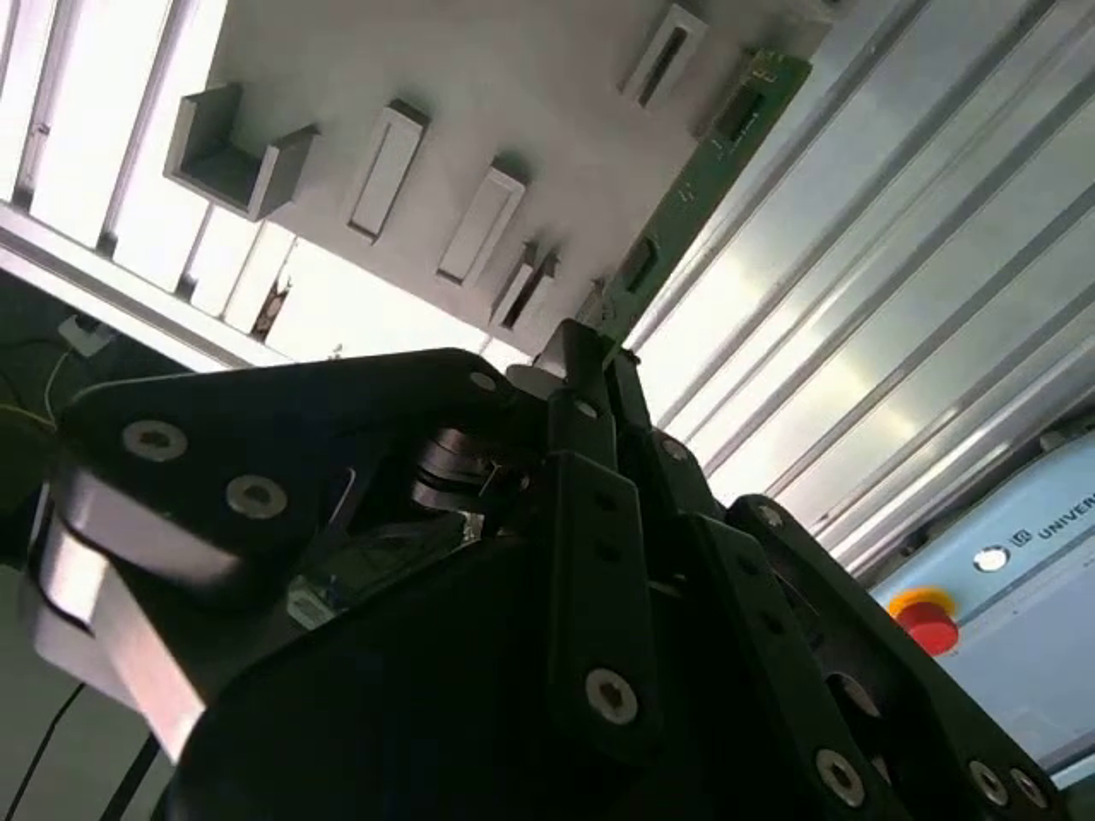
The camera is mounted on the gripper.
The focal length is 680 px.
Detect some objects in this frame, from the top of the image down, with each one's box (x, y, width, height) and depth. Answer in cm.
- gray metal plate: [210, 0, 613, 352], 26.9 cm
- gray rectangular slot: [623, 3, 85, 105], 24.4 cm
- gray U-shaped bracket: [164, 84, 154, 137], 27.1 cm
- gray rectangular slot: [346, 101, 82, 140], 27.3 cm
- gray rectangular slot: [438, 166, 87, 120], 28.4 cm
- gray rectangular slot: [491, 243, 46, 85], 29.7 cm
- gray rectangular slot: [503, 251, 56, 79], 29.4 cm

